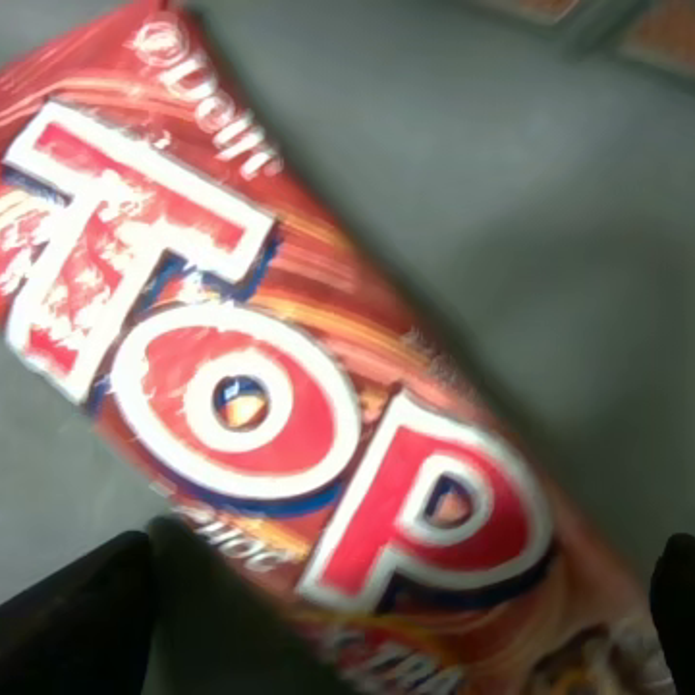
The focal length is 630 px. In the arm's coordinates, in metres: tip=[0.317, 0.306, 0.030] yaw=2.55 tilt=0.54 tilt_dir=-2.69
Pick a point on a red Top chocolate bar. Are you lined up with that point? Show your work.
Red Top chocolate bar: at (93, 201)
Where the gripper would land: (393, 570)
Offset right in the image ≈ -0.042 m
Offset up in the image ≈ 0.051 m
Image right, in the arm's axes = (cos(yaw), sin(yaw)) = (cos(2.55), sin(2.55)) = (-0.830, 0.558)
Image up, in the arm's axes = (-sin(yaw), cos(yaw)) = (-0.558, -0.830)
Move = offset right · image right + offset up · image up = -0.042 · (-0.830, 0.558) + 0.051 · (-0.558, -0.830) = (0.006, -0.066) m
Target = tip + move = (0.317, 0.306) + (0.006, -0.066) = (0.323, 0.240) m
Length of the move = √(0.006² + (-0.066)²) = 0.066 m
Lined up (within 0.02 m)? 0.066 ≥ 0.02, so no
